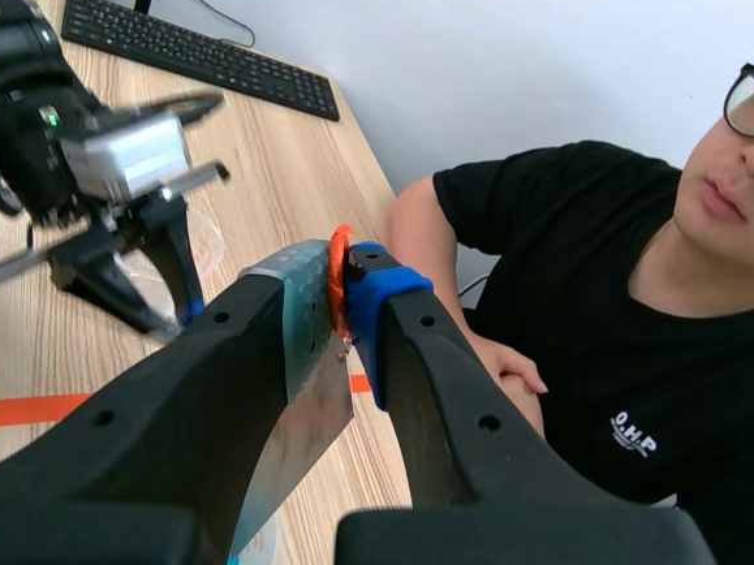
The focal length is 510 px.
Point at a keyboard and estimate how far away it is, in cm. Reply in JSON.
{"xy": [98, 24], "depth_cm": 68.9}
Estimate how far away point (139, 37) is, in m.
0.720
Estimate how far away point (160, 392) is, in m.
0.068
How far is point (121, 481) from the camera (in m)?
0.058
